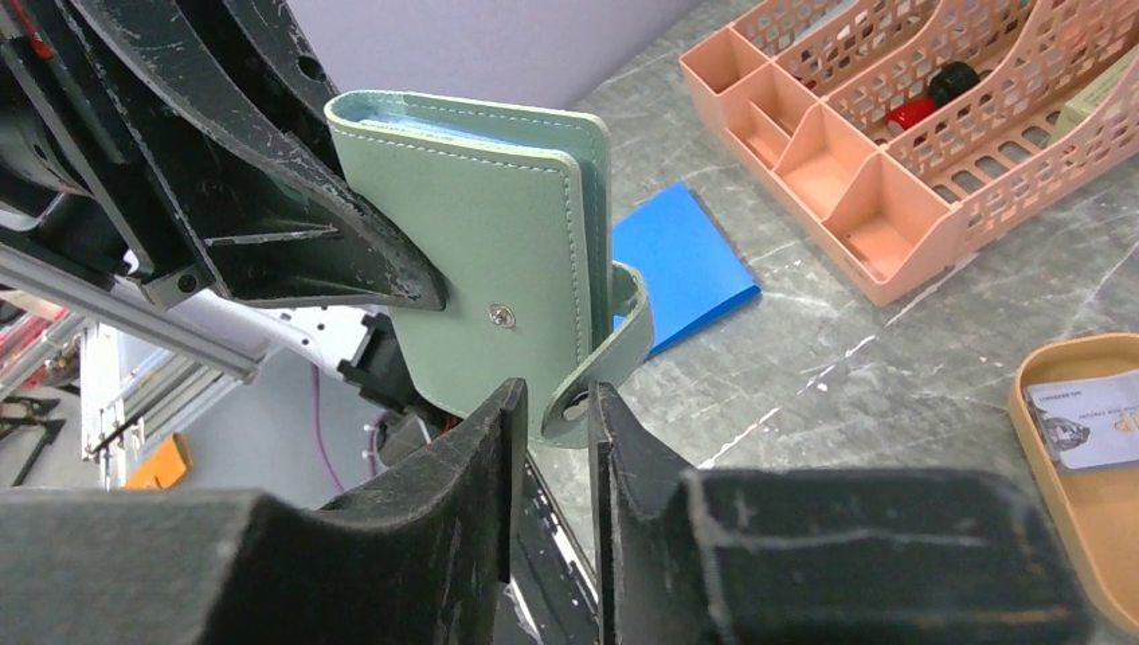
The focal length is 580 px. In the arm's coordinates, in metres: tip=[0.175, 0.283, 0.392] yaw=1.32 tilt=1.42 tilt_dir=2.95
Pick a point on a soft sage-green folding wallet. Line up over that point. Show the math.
Soft sage-green folding wallet: at (484, 174)
Spot straight below the gripper: (563, 397)
Offset right in the image ≈ -0.001 m
Offset up in the image ≈ 0.039 m
Image right, in the arm's axes = (cos(yaw), sin(yaw)) = (cos(1.32), sin(1.32)) = (0.248, 0.969)
Image up, in the arm's axes = (-sin(yaw), cos(yaw)) = (-0.969, 0.248)
Move = offset right × image right + offset up × image up = -0.001 × (0.248, 0.969) + 0.039 × (-0.969, 0.248) = (-0.038, 0.009) m
Target = tip + move = (0.175, 0.283) + (-0.038, 0.009) = (0.137, 0.292) m
Length of the move = √((-0.038)² + 0.009²) = 0.039 m
Lined up before moving (within 0.02 m)? 0.039 ≥ 0.02, so no
